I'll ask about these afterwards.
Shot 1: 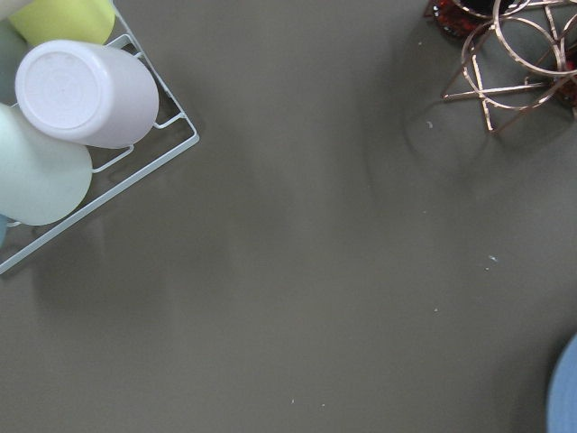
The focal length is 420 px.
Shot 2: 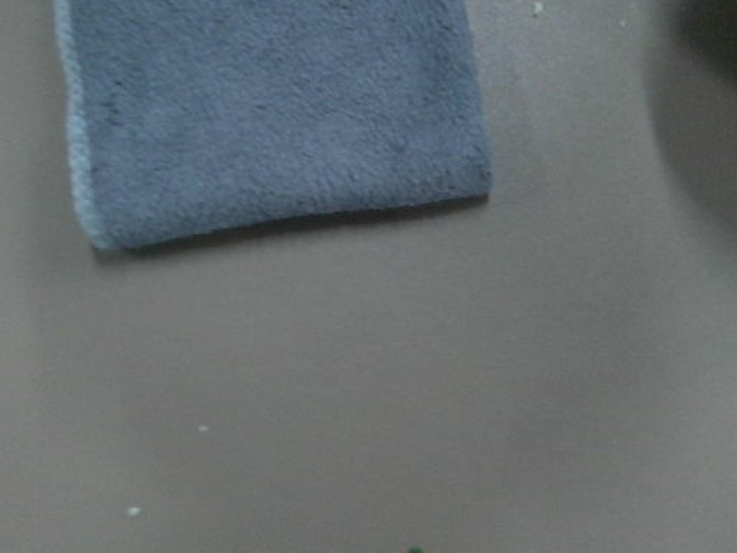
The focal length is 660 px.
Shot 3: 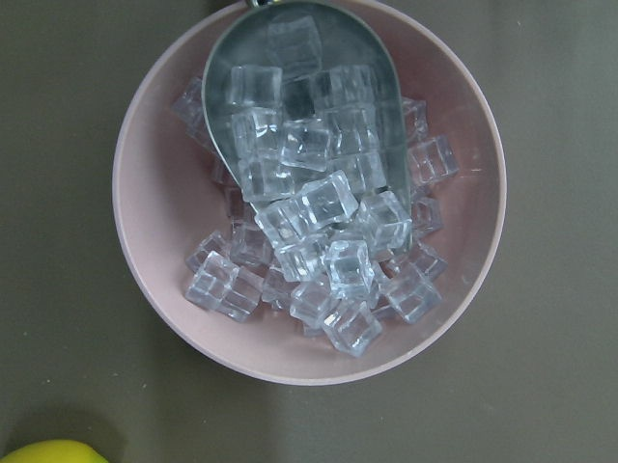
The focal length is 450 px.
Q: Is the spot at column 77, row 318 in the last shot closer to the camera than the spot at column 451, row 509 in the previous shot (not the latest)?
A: No.
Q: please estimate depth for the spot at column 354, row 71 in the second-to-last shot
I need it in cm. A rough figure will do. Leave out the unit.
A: 20
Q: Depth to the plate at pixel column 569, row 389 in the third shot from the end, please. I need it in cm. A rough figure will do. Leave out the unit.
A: 36
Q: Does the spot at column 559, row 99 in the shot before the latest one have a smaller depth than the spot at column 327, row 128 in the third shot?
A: Yes.
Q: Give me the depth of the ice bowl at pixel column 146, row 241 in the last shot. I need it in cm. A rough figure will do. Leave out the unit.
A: 26
